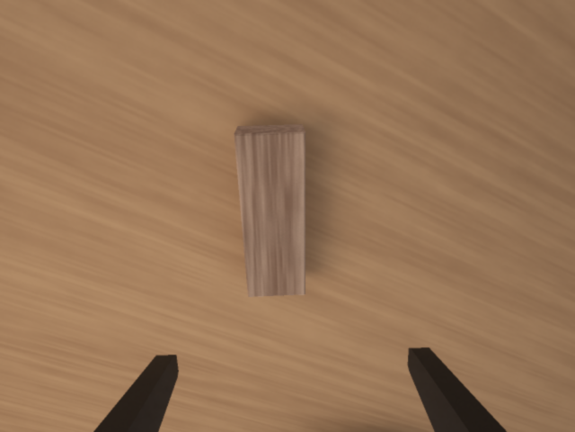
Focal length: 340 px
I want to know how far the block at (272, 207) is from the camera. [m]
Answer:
0.179 m or so.
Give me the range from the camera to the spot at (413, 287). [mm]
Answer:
About 231 mm from the camera.
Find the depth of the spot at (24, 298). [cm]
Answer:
22.1 cm, roughly.
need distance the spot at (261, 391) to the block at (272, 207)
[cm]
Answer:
It comes to 16.7 cm.
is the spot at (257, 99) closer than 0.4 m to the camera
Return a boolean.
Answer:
True
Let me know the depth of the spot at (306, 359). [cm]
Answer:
I'd say 25.5 cm.
